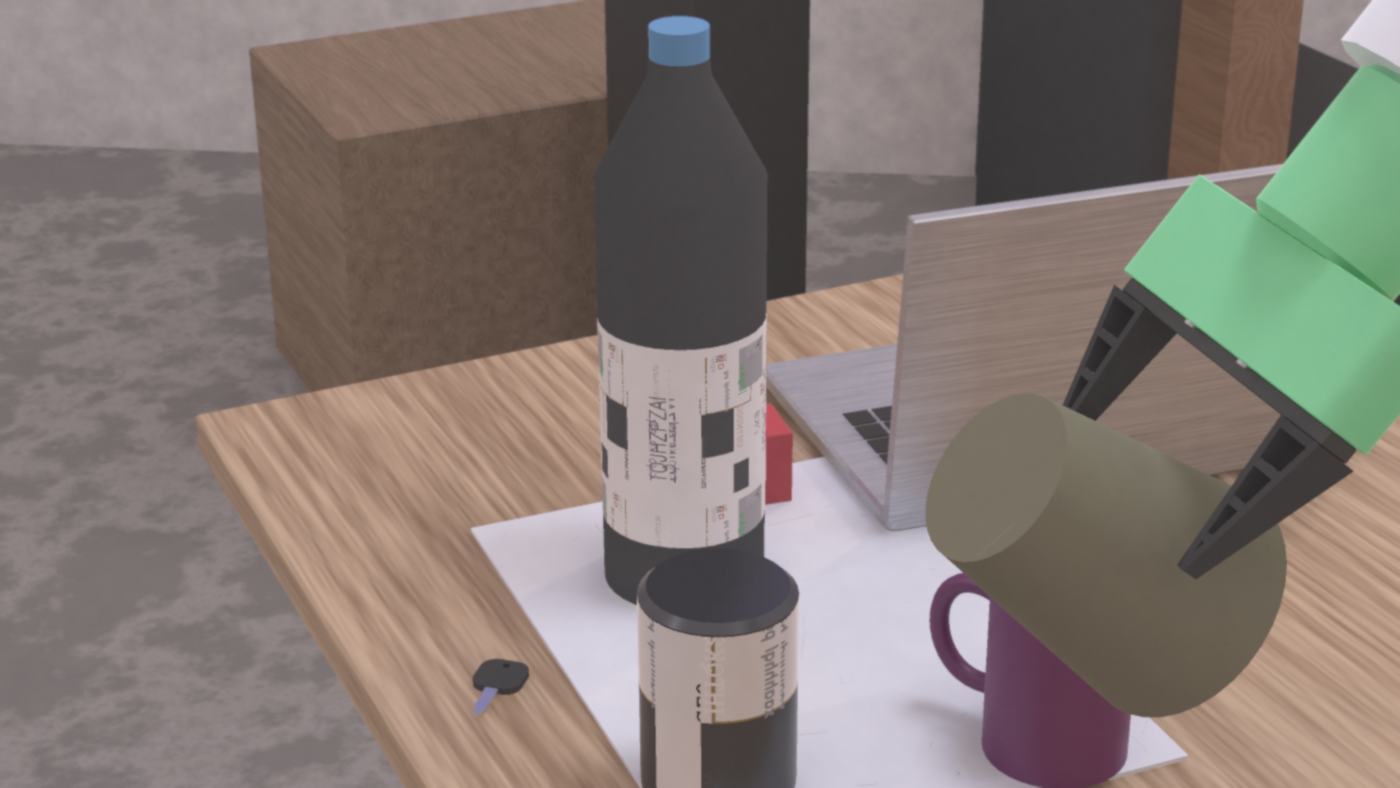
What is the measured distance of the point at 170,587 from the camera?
3.026 meters

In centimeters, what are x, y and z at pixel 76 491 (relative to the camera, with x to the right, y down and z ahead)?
(-85.2, 13.3, 325.5)

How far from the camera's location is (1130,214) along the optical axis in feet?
4.212

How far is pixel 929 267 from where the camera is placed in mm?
1258

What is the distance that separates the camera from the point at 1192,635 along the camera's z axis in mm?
796

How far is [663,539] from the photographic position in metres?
1.253

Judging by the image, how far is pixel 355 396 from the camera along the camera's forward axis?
1.513 metres

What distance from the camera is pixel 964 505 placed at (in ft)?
2.614

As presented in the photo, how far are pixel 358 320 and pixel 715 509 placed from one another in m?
2.042

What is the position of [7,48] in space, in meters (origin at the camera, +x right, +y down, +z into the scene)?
(-1.276, -0.637, 4.393)

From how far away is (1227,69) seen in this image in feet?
8.303

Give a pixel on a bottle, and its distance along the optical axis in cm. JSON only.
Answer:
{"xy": [680, 318], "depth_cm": 119.5}

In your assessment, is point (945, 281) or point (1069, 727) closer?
point (1069, 727)

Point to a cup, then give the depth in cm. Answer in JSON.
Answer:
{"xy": [1102, 553], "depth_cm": 77.6}

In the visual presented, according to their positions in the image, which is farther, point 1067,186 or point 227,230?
point 227,230

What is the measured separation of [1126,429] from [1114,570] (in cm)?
59.5

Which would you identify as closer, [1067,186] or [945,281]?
[945,281]

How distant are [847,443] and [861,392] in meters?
0.070

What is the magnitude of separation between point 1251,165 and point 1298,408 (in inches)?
74.66
